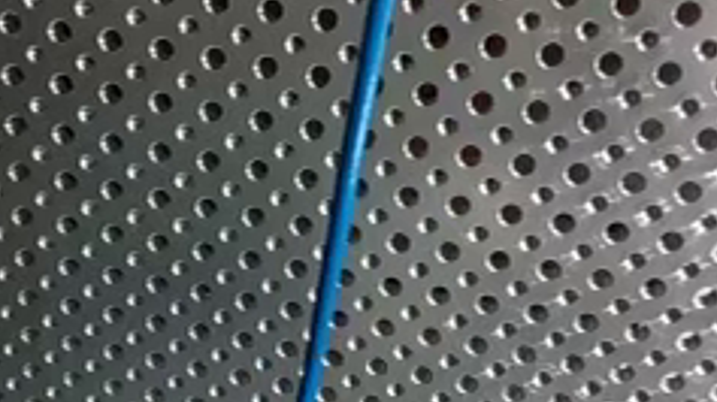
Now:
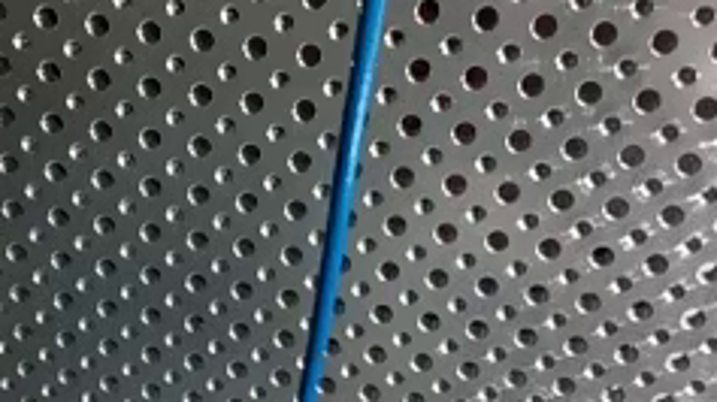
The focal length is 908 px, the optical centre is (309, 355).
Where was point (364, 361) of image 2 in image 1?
[372, 334]
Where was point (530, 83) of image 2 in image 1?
[550, 53]
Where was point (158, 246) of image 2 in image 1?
[166, 213]
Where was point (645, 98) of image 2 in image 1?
[667, 71]
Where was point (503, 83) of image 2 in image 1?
[523, 52]
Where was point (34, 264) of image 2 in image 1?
[40, 229]
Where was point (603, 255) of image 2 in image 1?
[618, 231]
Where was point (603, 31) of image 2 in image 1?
[626, 1]
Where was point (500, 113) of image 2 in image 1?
[518, 83]
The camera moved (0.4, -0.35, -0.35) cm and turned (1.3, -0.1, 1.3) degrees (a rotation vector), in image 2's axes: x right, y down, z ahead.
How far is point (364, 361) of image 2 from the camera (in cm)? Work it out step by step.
Match in image 1: (372, 334)
Lens distortion: small
Corrected for the turn = (372, 334) rotated by (-1.3, 0.1, -1.3) degrees = (373, 353)
Parallax in x = 373 - 364 = 9 px, too small to triangulate
Depth: about 39.4 cm
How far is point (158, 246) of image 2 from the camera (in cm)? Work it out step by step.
Match in image 1: (166, 213)
Lens distortion: small
Corrected for the turn = (166, 213) rotated by (-1.3, 0.1, -1.3) degrees = (165, 237)
Parallax in y = 237 - 246 = -9 px, too small to triangulate
Depth: about 38.2 cm
